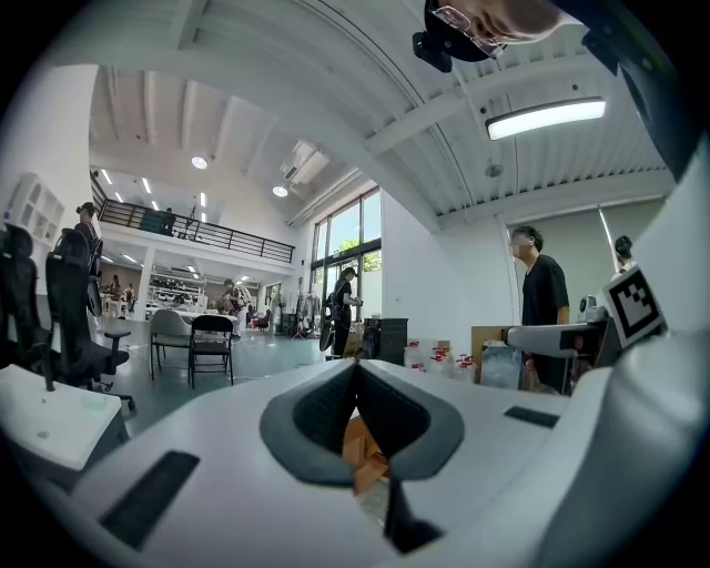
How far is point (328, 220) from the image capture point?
19.442ft

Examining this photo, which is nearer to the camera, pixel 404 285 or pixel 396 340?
pixel 396 340

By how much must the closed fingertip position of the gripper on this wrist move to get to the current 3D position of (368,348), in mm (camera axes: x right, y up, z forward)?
(232, -1048, 2462)

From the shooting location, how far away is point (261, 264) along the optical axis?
564.1 centimetres

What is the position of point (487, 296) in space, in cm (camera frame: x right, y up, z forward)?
(197.2, -24.0, 208.6)

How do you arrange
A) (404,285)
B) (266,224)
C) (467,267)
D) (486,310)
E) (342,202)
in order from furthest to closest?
1. (266,224)
2. (342,202)
3. (404,285)
4. (467,267)
5. (486,310)

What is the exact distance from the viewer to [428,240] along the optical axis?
2.892 metres

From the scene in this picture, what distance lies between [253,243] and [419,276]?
5.607 metres

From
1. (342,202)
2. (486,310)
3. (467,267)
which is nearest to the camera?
(486,310)

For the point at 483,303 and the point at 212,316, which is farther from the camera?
the point at 483,303

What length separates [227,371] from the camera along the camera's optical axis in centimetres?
174.9

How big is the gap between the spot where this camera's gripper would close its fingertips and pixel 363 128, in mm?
1946

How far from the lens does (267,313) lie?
6.032 meters

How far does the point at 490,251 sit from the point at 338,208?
4.696 meters

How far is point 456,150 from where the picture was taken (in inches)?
55.60

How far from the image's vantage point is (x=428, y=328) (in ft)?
8.677

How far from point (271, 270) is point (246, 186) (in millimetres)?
3292

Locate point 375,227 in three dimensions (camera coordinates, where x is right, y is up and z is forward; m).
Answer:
(0.576, 1.410, 4.341)

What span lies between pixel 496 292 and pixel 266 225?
23.146 ft

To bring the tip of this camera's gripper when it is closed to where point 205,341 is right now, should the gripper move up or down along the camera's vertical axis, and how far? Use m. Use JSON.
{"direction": "down", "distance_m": 0.707}

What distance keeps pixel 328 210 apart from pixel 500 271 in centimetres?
521.6

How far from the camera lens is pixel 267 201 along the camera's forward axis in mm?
5790

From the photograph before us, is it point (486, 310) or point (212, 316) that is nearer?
point (212, 316)

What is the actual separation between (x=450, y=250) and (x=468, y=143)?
166.1 cm

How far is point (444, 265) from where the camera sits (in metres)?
2.633

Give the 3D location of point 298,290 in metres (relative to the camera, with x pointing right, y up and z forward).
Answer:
(-2.016, -0.350, 5.966)

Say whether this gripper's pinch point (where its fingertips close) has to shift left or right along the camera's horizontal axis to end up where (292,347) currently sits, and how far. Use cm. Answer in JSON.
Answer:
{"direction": "left", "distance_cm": 144.3}
